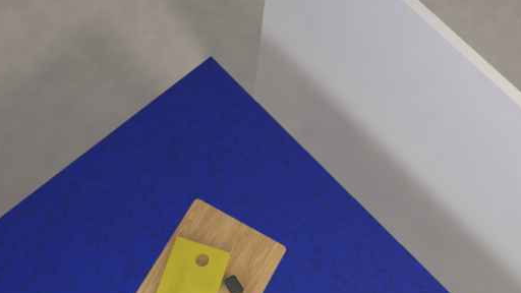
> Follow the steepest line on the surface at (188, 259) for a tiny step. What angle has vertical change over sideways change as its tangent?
About 1 deg
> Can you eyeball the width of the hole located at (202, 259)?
About 2.5 centimeters
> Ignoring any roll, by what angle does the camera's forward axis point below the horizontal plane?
About 68 deg
